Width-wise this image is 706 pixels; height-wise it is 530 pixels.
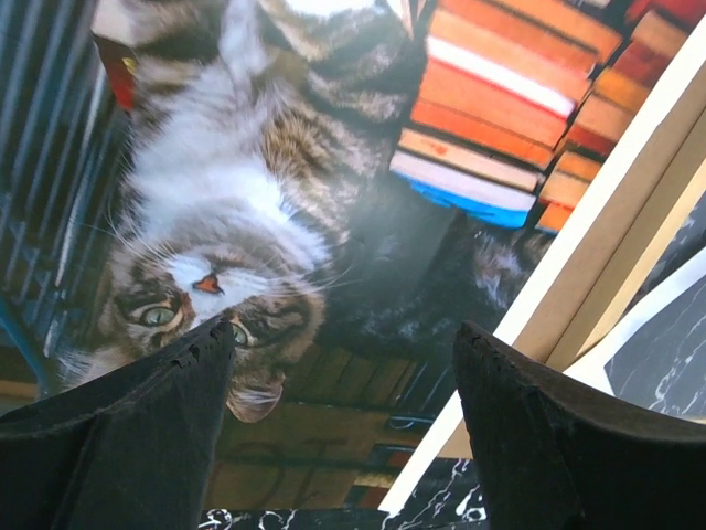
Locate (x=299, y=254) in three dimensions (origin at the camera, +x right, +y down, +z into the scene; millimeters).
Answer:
(-23, -4, 206)

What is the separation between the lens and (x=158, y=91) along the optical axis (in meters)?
0.157

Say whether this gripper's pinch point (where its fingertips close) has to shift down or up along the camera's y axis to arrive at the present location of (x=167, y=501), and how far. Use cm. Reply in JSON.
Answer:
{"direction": "down", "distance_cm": 2.9}

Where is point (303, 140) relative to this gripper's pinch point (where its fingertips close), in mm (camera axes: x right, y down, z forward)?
(-15, -66, 32)

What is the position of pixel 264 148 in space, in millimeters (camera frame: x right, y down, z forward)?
(-33, -43, 178)

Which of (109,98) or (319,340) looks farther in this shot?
(319,340)

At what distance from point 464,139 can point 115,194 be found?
13.9 centimetres

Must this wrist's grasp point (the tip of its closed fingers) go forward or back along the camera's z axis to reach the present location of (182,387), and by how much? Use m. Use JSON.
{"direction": "back", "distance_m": 0.046}

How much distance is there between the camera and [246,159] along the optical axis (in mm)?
178

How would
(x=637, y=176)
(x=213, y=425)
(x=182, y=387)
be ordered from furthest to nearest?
(x=637, y=176) > (x=213, y=425) > (x=182, y=387)

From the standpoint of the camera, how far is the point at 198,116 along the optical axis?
0.540 feet

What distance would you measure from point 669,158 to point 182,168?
0.239m

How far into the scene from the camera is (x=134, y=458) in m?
0.080

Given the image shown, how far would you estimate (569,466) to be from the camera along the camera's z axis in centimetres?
7.2

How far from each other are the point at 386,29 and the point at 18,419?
15.9cm

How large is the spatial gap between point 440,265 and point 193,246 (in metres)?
0.116

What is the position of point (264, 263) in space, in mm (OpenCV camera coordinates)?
(-38, -1, 202)

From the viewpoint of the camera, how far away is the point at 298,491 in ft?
0.953

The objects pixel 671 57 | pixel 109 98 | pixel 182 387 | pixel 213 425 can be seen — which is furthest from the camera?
pixel 671 57

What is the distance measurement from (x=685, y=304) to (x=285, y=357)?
0.916 ft

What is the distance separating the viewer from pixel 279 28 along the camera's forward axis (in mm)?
159

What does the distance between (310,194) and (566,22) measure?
0.124 m

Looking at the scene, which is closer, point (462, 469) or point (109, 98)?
point (109, 98)

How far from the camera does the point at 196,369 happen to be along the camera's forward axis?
0.112 meters

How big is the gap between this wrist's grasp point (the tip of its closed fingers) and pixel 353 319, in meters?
0.085

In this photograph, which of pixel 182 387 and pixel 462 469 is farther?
pixel 462 469

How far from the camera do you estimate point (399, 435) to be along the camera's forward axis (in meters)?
0.294
